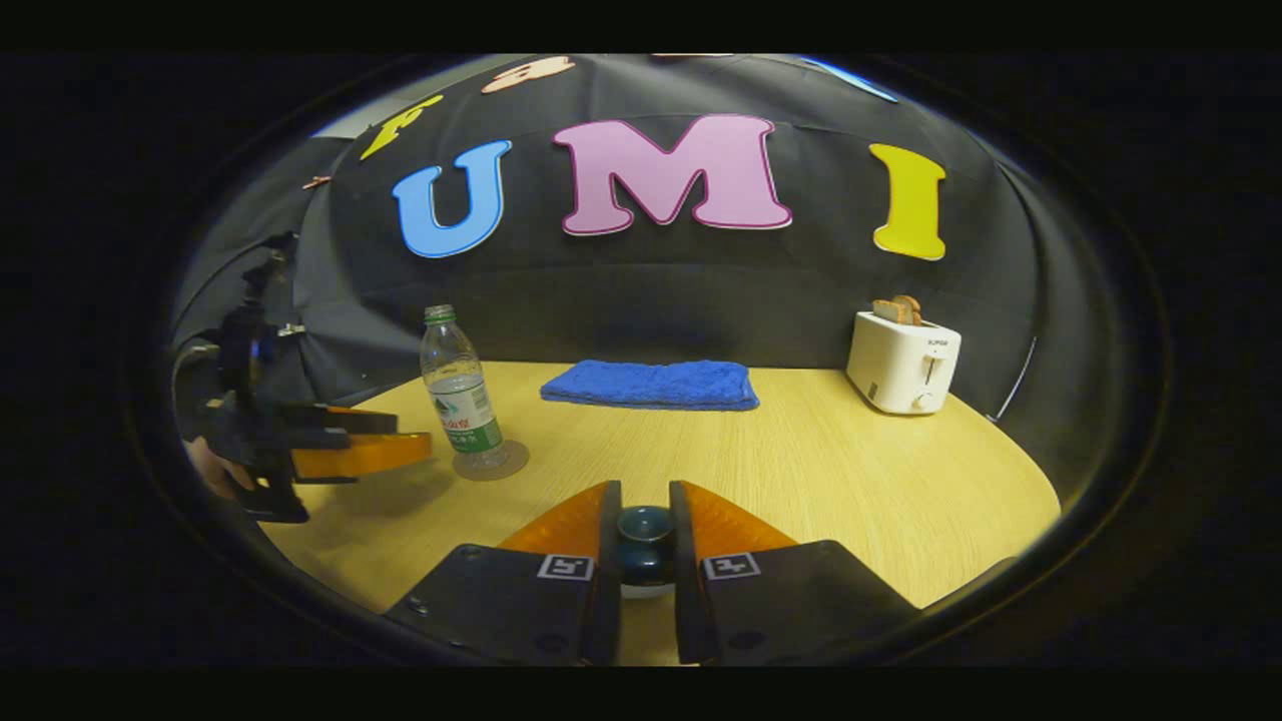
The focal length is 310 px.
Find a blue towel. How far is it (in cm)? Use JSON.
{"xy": [705, 384], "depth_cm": 48.2}
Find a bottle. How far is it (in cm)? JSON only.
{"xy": [447, 353], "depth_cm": 25.3}
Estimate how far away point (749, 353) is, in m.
0.552
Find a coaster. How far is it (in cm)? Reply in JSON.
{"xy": [518, 454], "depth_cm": 34.4}
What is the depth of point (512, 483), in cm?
29.0
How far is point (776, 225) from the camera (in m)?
0.381
